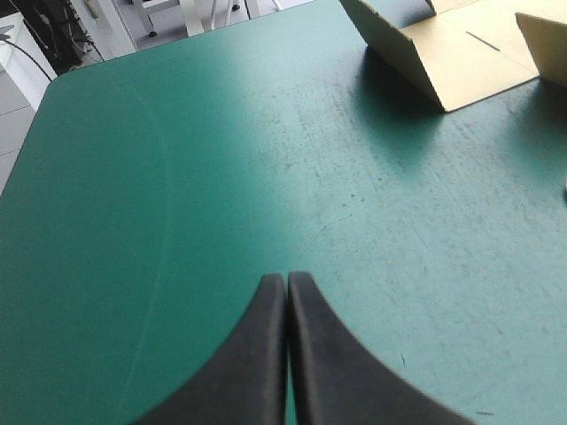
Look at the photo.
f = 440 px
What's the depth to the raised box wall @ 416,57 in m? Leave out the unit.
0.400
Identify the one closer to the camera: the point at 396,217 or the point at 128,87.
point at 396,217
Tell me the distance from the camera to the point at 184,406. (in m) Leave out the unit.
0.063
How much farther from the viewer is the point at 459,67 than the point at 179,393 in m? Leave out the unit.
0.414
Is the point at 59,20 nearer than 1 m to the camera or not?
No
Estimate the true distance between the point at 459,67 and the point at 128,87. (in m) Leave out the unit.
0.432
